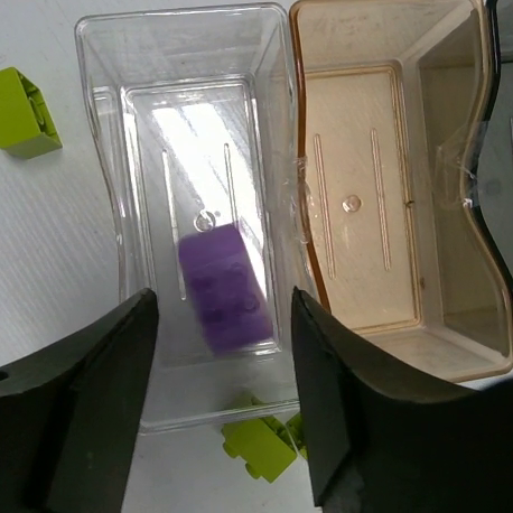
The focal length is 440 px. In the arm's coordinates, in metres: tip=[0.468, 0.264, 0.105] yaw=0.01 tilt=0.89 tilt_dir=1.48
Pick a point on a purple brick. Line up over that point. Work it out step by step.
Purple brick: pixel (225, 295)
Where the gripper would land: (215, 288)
Offset right in the image ~ 0.005 m
Offset up in the image ~ -0.004 m
Image right, in the arm's axes = (cos(yaw), sin(yaw)) = (cos(0.01), sin(0.01)) = (1.000, 0.010)
Image up, in the arm's axes = (-sin(yaw), cos(yaw)) = (-0.010, 1.000)
Move = offset right * image right + offset up * image up = 0.005 * (1.000, 0.010) + (-0.004) * (-0.010, 1.000) = (0.005, -0.004) m
Target = tip + move = (0.468, 0.264) + (0.005, -0.004) = (0.473, 0.260) m
Distance to move = sqrt(0.005**2 + (-0.004)**2) = 0.006 m
Lined up already (within 0.02 m)? 0.006 < 0.02, so yes
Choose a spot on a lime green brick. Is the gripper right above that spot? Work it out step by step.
Lime green brick: pixel (9, 99)
Where the gripper would land: (215, 288)
Offset right in the image ~ -0.090 m
Offset up in the image ~ 0.081 m
Image right, in the arm's axes = (cos(yaw), sin(yaw)) = (cos(0.01), sin(0.01)) = (1.000, 0.010)
Image up, in the arm's axes = (-sin(yaw), cos(yaw)) = (-0.010, 1.000)
Move = offset right * image right + offset up * image up = -0.090 * (1.000, 0.010) + 0.081 * (-0.010, 1.000) = (-0.091, 0.080) m
Target = tip + move = (0.468, 0.264) + (-0.091, 0.080) = (0.377, 0.344) m
Distance to move = sqrt((-0.091)**2 + 0.080**2) = 0.121 m
Lined up (within 0.02 m)? 0.121 >= 0.02, so no
